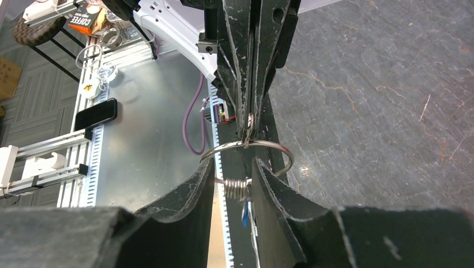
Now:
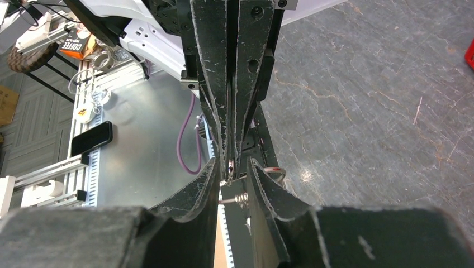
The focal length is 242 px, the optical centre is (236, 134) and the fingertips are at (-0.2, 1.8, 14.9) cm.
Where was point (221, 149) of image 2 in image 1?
[240, 103]
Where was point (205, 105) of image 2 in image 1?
[222, 68]
